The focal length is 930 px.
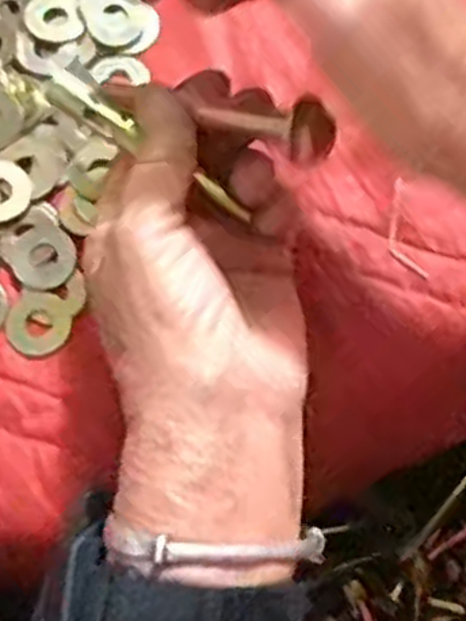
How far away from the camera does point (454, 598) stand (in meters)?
0.494

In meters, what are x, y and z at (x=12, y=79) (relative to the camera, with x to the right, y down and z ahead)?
(-0.089, -0.094, 0.385)

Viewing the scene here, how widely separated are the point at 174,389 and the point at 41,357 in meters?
0.095

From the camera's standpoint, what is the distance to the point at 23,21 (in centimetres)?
39.1

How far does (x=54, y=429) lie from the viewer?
352mm

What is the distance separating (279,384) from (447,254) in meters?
0.106

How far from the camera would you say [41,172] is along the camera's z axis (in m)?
0.374

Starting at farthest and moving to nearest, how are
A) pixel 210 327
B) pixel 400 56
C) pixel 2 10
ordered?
pixel 2 10 → pixel 210 327 → pixel 400 56

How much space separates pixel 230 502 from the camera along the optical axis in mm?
280

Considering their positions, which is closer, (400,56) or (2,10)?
(400,56)

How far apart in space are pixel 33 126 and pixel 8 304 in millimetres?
73

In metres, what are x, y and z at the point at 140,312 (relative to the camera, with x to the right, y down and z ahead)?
(-0.028, 0.000, 0.285)

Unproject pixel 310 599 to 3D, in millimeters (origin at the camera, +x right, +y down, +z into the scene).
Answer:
(42, 156, 509)

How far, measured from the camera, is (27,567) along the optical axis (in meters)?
0.346

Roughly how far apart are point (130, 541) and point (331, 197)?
0.159 meters

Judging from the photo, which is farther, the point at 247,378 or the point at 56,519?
the point at 56,519

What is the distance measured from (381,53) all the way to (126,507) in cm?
14.8

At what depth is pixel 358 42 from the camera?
24.2 centimetres

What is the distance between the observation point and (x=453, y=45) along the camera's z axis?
0.815ft

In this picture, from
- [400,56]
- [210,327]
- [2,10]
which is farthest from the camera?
[2,10]

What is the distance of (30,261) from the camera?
1.208ft
